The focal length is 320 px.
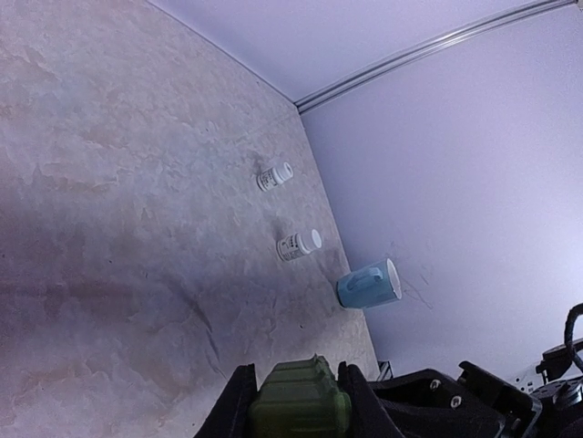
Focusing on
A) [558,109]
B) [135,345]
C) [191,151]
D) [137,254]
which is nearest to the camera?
[135,345]

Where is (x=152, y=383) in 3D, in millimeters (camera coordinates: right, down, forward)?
(-112, 131, 218)

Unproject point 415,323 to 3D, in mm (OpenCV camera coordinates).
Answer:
(304, 255, 728)

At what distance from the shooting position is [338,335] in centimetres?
55.3

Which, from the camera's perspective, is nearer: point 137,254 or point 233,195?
point 137,254

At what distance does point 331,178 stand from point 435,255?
0.337 metres

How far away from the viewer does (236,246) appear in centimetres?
38.8

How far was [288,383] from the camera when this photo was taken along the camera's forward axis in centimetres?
7.7

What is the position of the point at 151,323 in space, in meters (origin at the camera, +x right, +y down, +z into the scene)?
(-0.117, 0.086, 0.242)

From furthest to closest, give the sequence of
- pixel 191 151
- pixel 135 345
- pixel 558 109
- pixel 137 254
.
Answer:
1. pixel 558 109
2. pixel 191 151
3. pixel 137 254
4. pixel 135 345

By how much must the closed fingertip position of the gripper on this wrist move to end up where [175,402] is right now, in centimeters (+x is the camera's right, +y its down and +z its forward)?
(-9.9, 10.2, 13.3)

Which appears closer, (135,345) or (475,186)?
(135,345)

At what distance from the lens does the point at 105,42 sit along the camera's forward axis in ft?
0.935

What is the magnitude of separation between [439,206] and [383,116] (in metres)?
0.275

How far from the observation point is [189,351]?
0.264m

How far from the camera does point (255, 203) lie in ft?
1.522

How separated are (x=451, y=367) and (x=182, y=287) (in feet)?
2.292

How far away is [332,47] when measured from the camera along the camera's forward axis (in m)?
0.674

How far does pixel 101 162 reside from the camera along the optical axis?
0.248 metres

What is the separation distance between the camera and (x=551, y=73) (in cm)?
58.0

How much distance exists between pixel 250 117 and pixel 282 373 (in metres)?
0.522

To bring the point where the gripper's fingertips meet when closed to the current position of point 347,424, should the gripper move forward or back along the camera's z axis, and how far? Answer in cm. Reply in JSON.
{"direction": "back", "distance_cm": 3.2}

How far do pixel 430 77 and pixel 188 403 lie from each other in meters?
0.859

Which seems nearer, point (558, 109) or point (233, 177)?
point (233, 177)

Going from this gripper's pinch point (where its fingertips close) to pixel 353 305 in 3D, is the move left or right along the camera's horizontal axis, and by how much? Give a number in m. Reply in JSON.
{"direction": "right", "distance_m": 0.118}

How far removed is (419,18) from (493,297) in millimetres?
684

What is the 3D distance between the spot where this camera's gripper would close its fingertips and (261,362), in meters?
0.279
